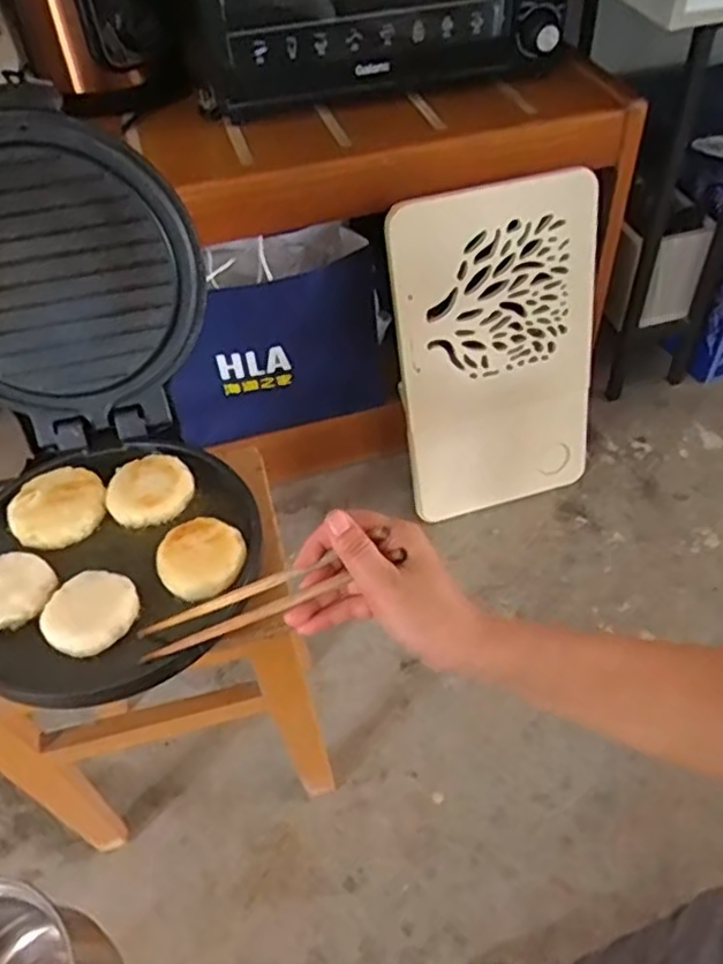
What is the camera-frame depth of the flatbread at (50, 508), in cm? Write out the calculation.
Edge pixels: (6, 509), (106, 509)
Real span across the view ≈ 8.6 cm
Span in the image = 106 - 6 = 100 px
Focal length ≈ 730 px
Depth = focal length × real span / span in the image = 730 × 8.6 / 100 = 62.8 cm
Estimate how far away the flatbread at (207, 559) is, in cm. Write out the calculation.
Edge pixels: (155, 556), (247, 556)
Real span across the view ≈ 7.4 cm
Span in the image = 247 - 155 = 92 px
Depth = focal length × real span / span in the image = 730 × 7.4 / 92 = 58.7 cm
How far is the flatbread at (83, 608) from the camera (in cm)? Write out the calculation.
Edge pixels: (39, 614), (139, 614)
Real span across the view ≈ 7.6 cm
Span in the image = 139 - 39 = 100 px
Depth = focal length × real span / span in the image = 730 × 7.6 / 100 = 55.5 cm
